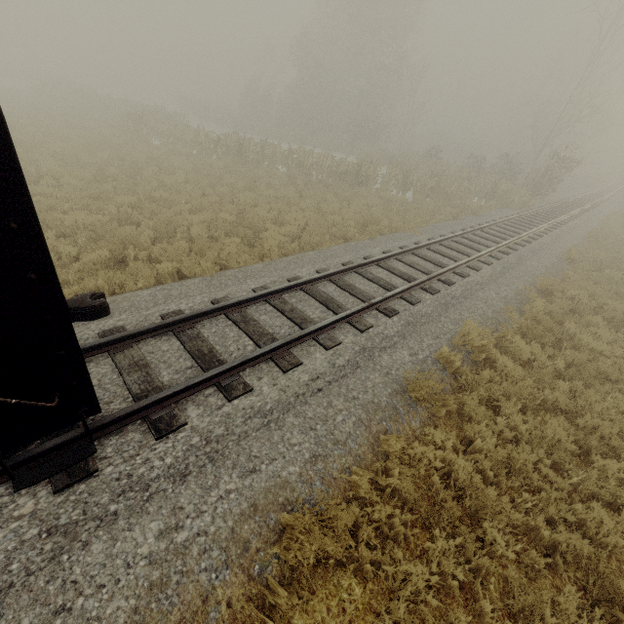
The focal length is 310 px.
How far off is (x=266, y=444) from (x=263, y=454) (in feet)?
0.53

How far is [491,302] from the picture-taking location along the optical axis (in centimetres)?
903

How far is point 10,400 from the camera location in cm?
219

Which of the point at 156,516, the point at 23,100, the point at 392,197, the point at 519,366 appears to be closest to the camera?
the point at 156,516

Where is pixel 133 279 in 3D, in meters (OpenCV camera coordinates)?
(-4.27, -0.78, 7.45)

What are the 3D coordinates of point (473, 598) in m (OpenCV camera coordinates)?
(1.90, 3.37, 3.67)

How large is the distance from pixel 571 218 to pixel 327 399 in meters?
24.6

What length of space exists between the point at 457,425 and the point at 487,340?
2.17m

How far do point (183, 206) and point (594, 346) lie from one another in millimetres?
13794

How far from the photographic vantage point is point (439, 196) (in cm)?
2016

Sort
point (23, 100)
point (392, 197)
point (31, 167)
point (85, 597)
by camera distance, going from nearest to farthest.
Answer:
point (85, 597)
point (31, 167)
point (392, 197)
point (23, 100)

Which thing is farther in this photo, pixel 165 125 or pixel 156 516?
pixel 165 125

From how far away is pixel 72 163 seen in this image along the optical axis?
1421 cm

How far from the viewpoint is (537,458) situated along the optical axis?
4.92 m

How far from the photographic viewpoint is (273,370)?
526cm

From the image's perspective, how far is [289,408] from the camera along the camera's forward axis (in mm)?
4832

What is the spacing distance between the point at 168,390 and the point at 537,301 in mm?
10064

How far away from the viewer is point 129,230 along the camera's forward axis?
9359 mm

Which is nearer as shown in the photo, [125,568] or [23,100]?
[125,568]

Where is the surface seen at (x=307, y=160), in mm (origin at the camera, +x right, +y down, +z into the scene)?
(-287, -9909, 20391)

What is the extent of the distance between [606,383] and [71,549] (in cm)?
992

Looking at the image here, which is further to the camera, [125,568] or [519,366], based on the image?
[519,366]

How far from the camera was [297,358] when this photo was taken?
18.1 ft
